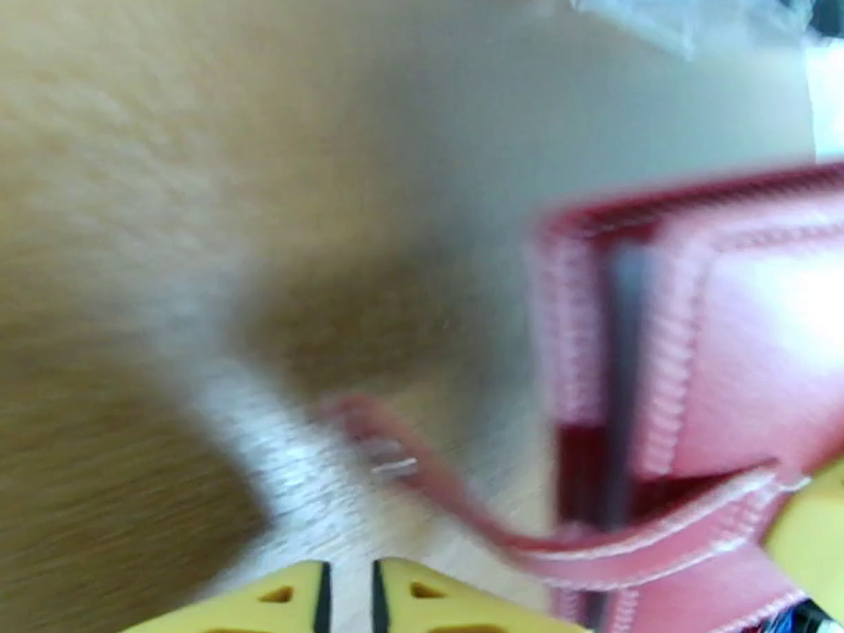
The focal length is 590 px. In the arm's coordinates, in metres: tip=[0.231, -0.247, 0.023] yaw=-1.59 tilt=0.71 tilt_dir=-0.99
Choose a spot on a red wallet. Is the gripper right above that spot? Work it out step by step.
Red wallet: at (735, 328)
Where the gripper would land: (316, 527)
Error right in the image ≈ 0.020 m
Error up in the image ≈ 0.045 m
Image right, in the arm's axes = (cos(yaw), sin(yaw)) = (cos(-1.59), sin(-1.59)) = (-0.019, -1.000)
Image up, in the arm's axes = (-sin(yaw), cos(yaw)) = (1.000, -0.019)
Move = error right · image right + error up · image up = 0.020 · (-0.019, -1.000) + 0.045 · (1.000, -0.019) = (0.045, -0.021) m
Target = tip + move = (0.231, -0.247) + (0.045, -0.021) = (0.276, -0.268) m
Distance to move = √(0.045² + (-0.021)²) = 0.050 m
Lined up (within 0.02 m)? 0.050 ≥ 0.02, so no
